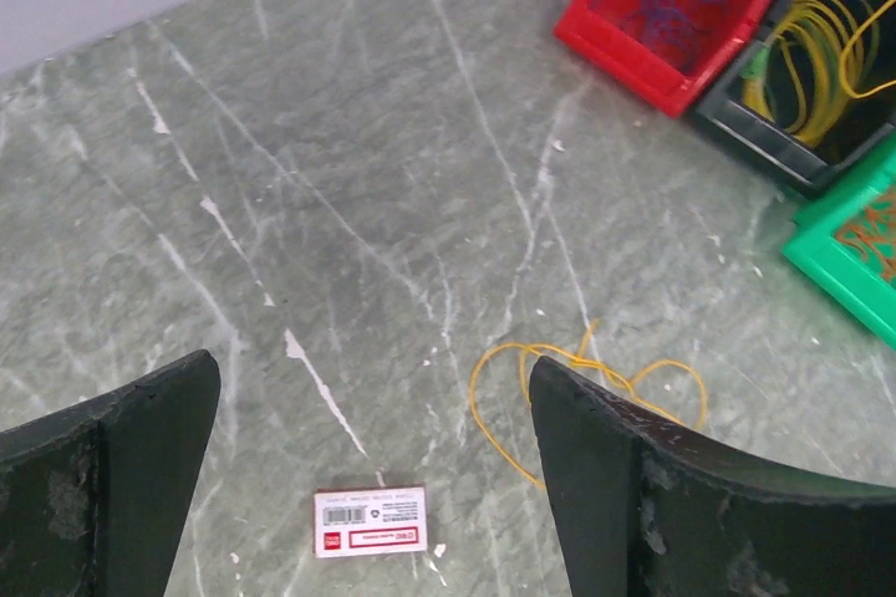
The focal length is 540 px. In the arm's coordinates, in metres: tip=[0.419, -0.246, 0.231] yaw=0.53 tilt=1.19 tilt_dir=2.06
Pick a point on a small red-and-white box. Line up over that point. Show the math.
Small red-and-white box: pixel (367, 519)
Where the gripper would land: (346, 424)
Gap right in the picture ~ 0.015 m
Gap up in the picture ~ -0.057 m
Picture right, in the arm's axes = (cos(yaw), sin(yaw)) = (cos(0.53), sin(0.53)) = (0.863, 0.506)
Picture up, in the arm's axes = (-sin(yaw), cos(yaw)) = (-0.506, 0.863)
Move = gap right * picture right + gap up * picture up = 0.015 * (0.863, 0.506) + (-0.057) * (-0.506, 0.863) = (0.042, -0.042) m
Target = tip + move = (0.419, -0.246) + (0.042, -0.042) = (0.461, -0.288) m
Distance to move = sqrt(0.042**2 + (-0.042)**2) = 0.059 m
Lined up before moving (within 0.02 m)? 0.059 >= 0.02, so no
